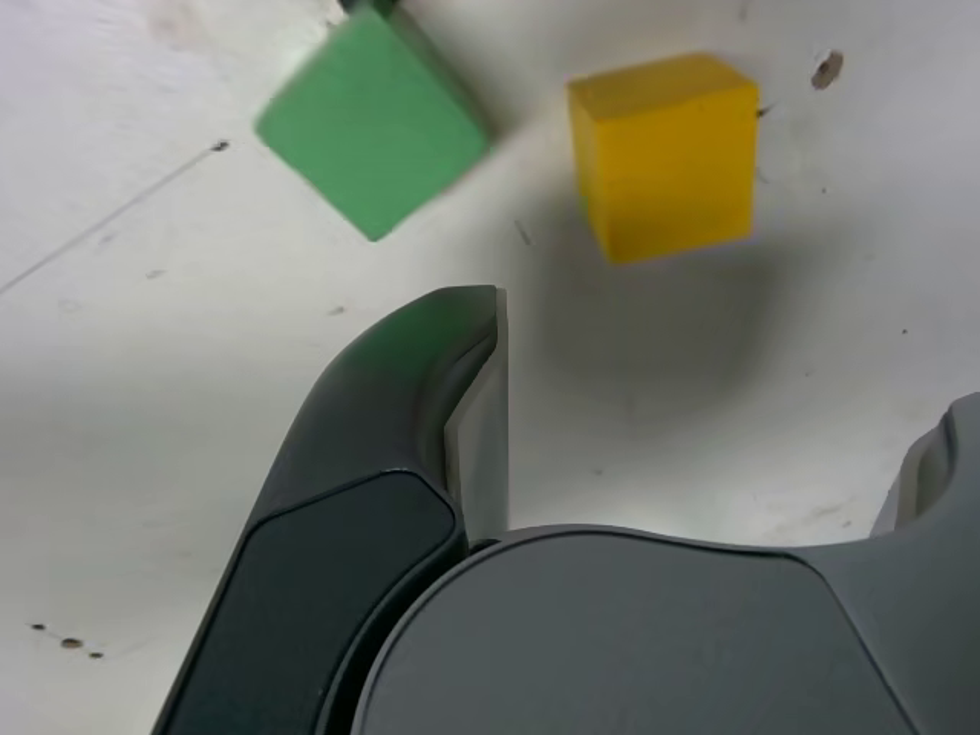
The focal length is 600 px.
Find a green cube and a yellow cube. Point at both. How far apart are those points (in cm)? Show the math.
Green cube: at (372, 123), depth: about 14.1 cm
Yellow cube: at (662, 129), depth: about 14.7 cm
Difference across the image: about 7.0 cm
Depth difference = 14.7 - 14.1 = 0.6 cm
Total distance = sqrt(difference across the image^2 + depth difference^2) = sqrt(7.0^2 + 0.6^2) = 7.0 cm
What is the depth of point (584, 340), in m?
0.232
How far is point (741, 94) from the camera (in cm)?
14.3
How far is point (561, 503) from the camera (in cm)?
29.0
